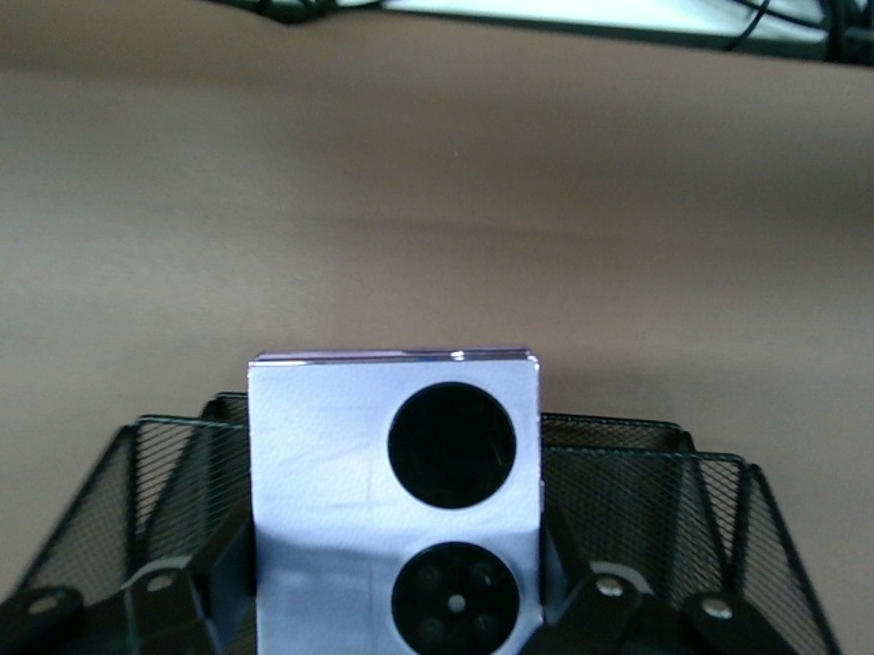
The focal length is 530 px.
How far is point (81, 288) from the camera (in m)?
0.279
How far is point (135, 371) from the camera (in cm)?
27.8
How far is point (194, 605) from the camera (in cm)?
10.4
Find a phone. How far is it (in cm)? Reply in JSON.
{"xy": [399, 497], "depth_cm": 13.1}
